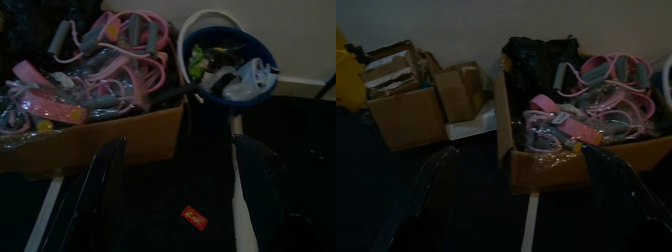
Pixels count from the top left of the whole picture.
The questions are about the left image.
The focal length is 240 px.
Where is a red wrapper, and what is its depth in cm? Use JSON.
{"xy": [194, 217], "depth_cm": 78.1}
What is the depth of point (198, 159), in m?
0.90
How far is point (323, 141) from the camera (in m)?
0.96
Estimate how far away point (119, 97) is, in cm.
59.7
